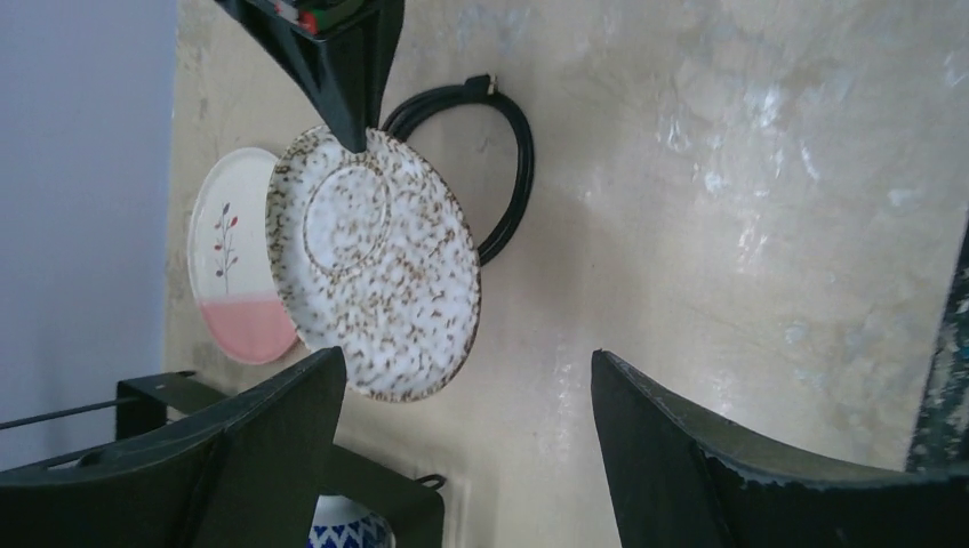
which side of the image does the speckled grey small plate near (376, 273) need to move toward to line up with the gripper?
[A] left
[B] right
[B]

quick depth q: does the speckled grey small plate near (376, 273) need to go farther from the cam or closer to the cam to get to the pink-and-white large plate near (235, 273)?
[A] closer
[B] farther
[B]

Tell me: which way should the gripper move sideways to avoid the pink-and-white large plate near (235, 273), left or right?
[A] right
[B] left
[A]

